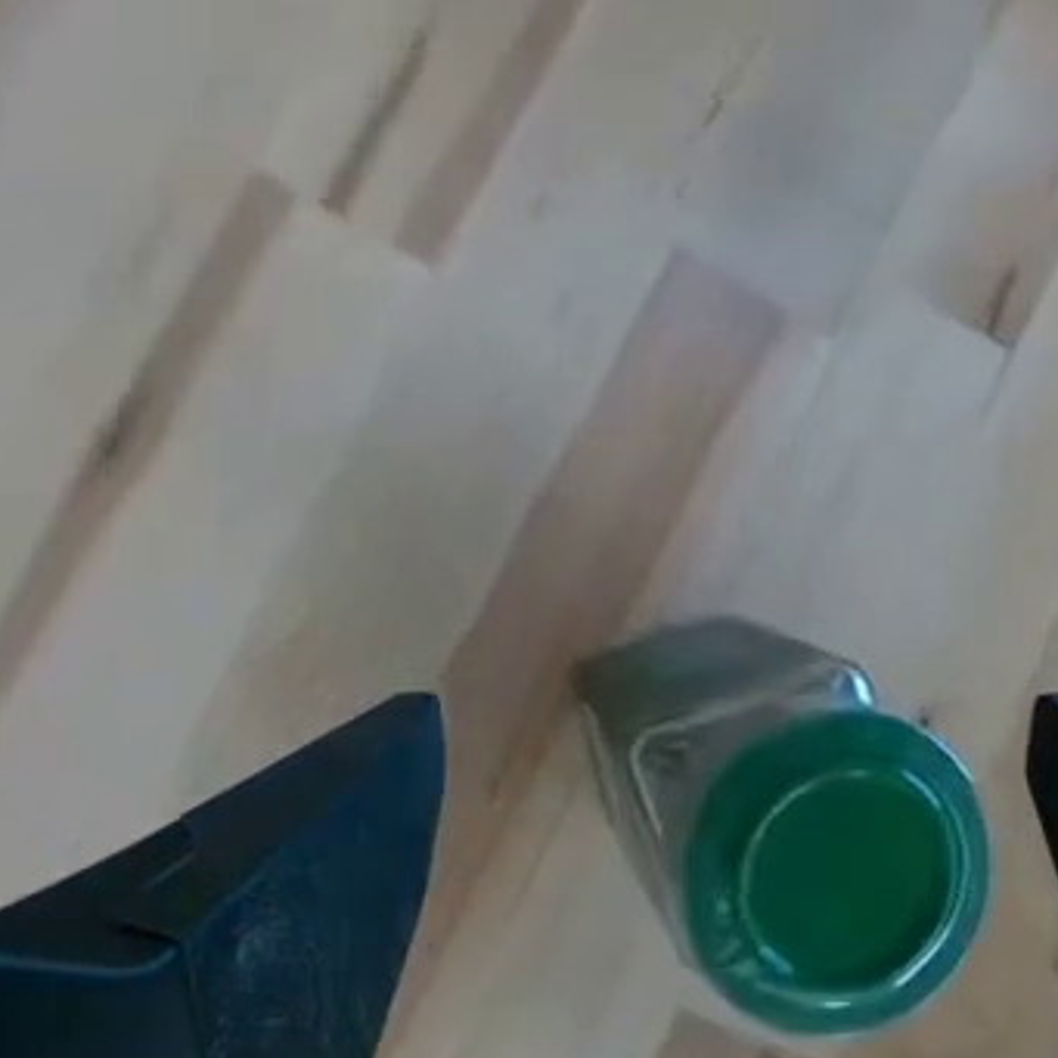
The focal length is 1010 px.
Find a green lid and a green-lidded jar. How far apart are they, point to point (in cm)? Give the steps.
Green lid: pixel (836, 870), depth ≈ 13.2 cm
Green-lidded jar: pixel (795, 811), depth ≈ 13.1 cm
Gap in the image plane ≈ 1.0 cm
Depth gap = 13.2 - 13.1 = 0.1 cm
Straight-line distance = √(gap in the image plane² + depth gap²) = √(1.0² + 0.1²) = 1.0 cm
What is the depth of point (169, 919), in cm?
6.0
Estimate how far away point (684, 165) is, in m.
0.233
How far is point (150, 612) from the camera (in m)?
0.215
